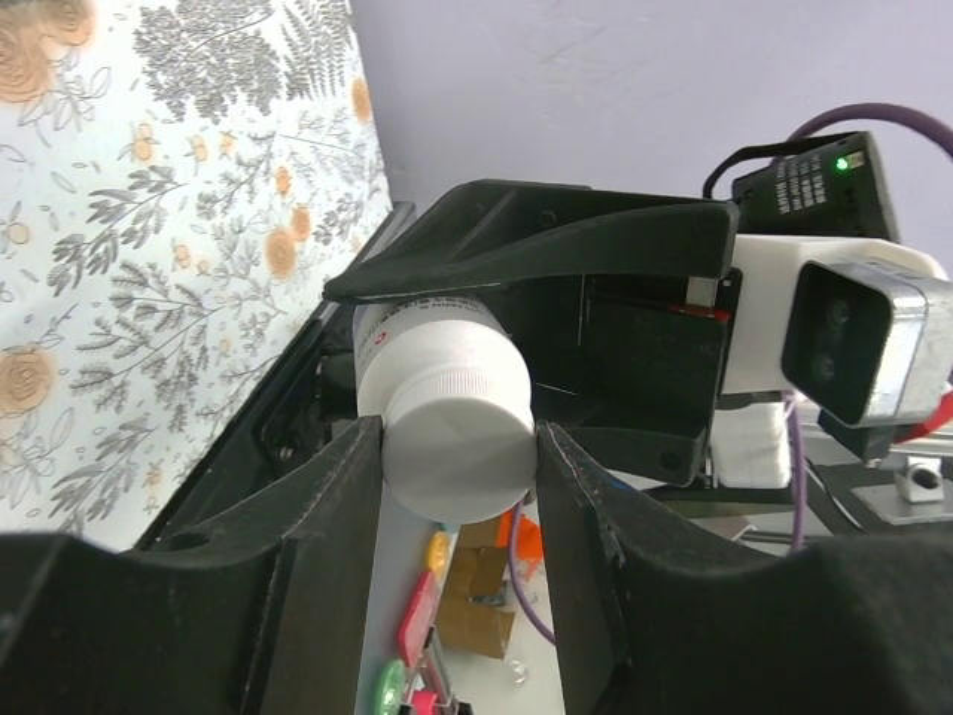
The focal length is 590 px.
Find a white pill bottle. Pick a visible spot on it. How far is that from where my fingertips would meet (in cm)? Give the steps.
Where the fingertips would meet: pixel (459, 433), depth ≈ 14.9 cm
White pill bottle: pixel (444, 379), depth ≈ 13.8 cm
Ahead = object depth − fingertip depth = 13.8 − 14.9 = -1.1 cm
Right of the fingertips ≈ -0.3 cm
Down from the fingertips ≈ -1.4 cm
Distance = √(ahead² + right² + down²) = √((-1.1)² + (-0.3)² + (-1.4)²) = 1.8 cm
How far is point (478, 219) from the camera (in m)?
0.209
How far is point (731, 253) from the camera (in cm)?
17.6
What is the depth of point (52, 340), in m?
0.269
